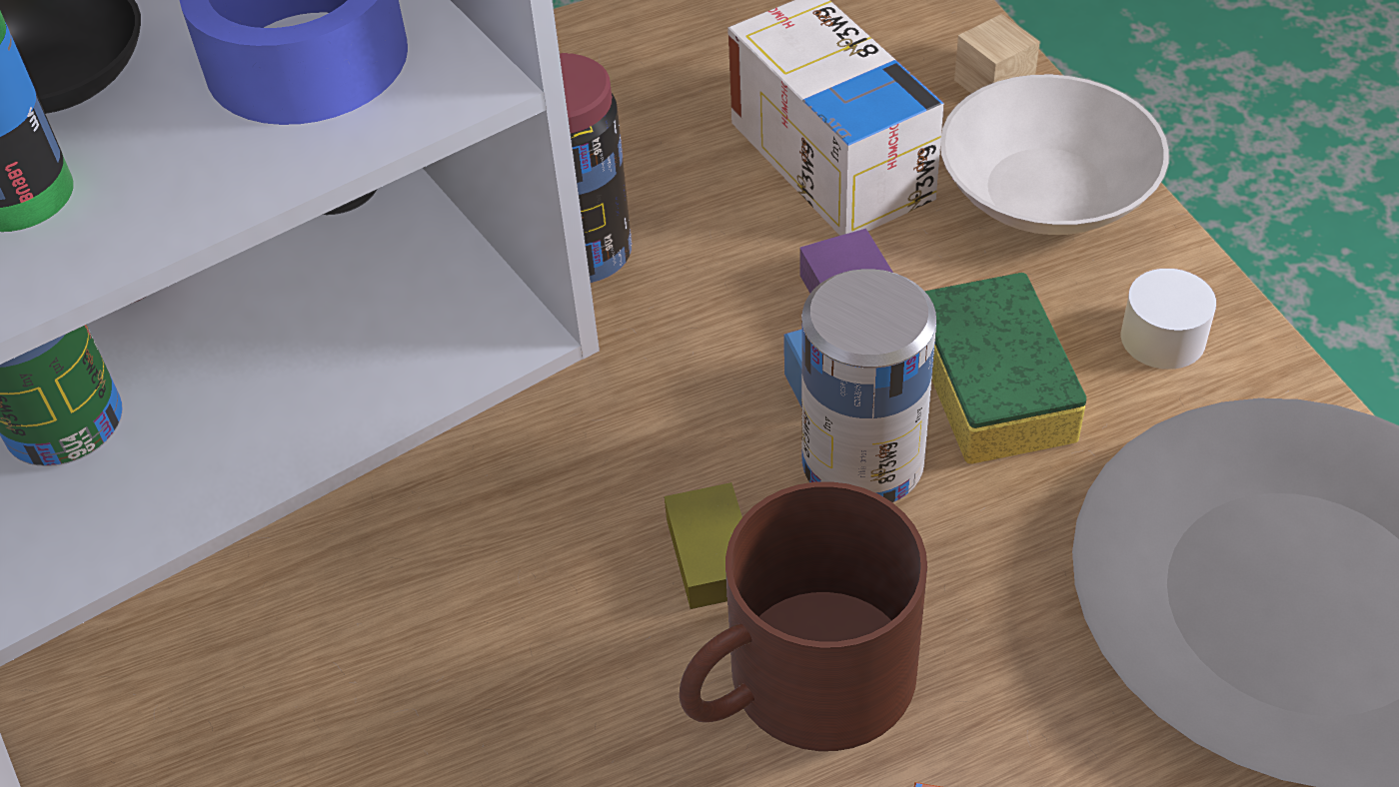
Is the bowl near column 1053, row 153 nearer the camera than the block near column 702, row 539 is? -> no
How far is the can near column 866, row 381 from where the picture was taken in centimetres? No need to be exact. Use a full sentence. -> The z-distance from the camera to the can near column 866, row 381 is 83 centimetres.
Is the distance from the camera to the spot at column 1284, row 201 greater than the distance to the spot at column 167, row 301? -> yes
